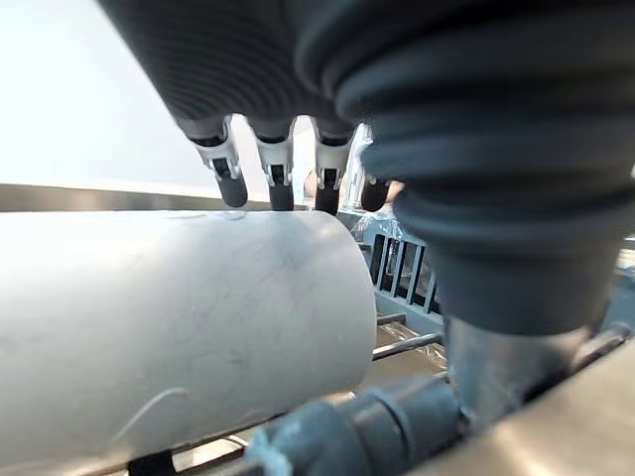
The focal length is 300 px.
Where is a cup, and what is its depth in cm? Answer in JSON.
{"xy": [170, 328], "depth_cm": 7.6}
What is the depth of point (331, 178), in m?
0.153
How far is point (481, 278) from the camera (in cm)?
6.3
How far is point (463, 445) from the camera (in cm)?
6.8
